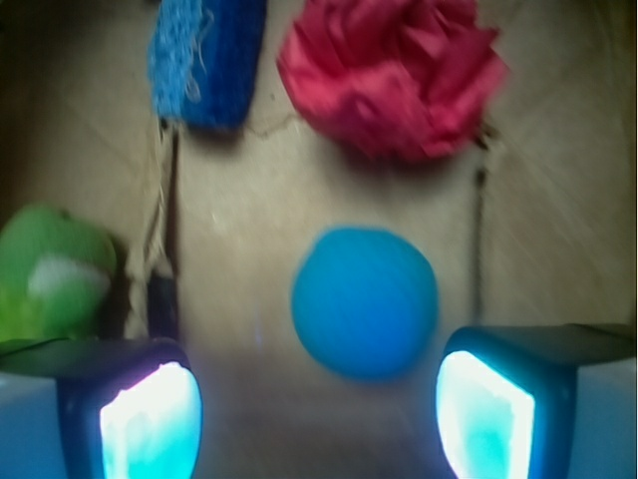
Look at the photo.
is the blue ball at [365, 302] thinner than 6 centimetres across
Reply YES or NO. -> YES.
What's the as-the-crow-flies distance from the red paper wad at [394, 69] to the flat blue sponge at [203, 60]? Answer in cm. Number only. -> 5
distance camera the red paper wad
Answer in cm. Number only. -> 7
the depth at the flat blue sponge? Answer in cm. Number only. -> 9
